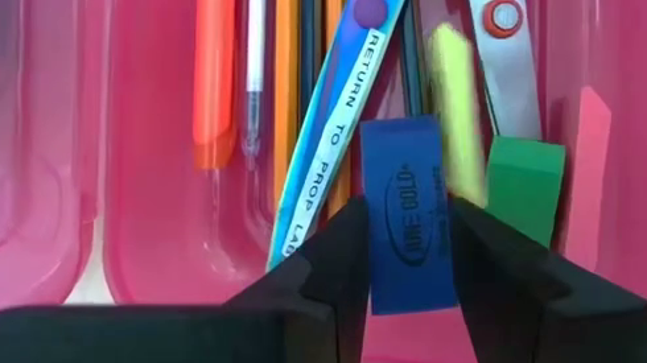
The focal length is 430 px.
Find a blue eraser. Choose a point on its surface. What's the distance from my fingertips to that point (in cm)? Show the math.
Where the fingertips would meet: at (411, 218), depth ≈ 11.0 cm
Blue eraser: at (407, 215), depth ≈ 9.9 cm
Ahead = object depth − fingertip depth = 9.9 − 11.0 = -1.1 cm
Right of the fingertips ≈ -0.2 cm
Down from the fingertips ≈ -0.2 cm
Distance = √(ahead² + right² + down²) = √((-1.1)² + (-0.2)² + (-0.2)²) = 1.1 cm
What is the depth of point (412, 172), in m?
0.102
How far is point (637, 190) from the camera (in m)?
0.123
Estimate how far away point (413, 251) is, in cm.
9.7
